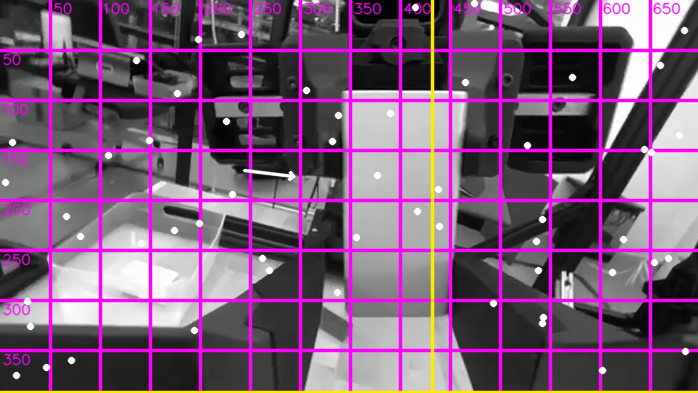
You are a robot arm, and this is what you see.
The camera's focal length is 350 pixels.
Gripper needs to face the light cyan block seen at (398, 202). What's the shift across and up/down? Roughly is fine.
right by 0 centimetres, up by 2 centimetres

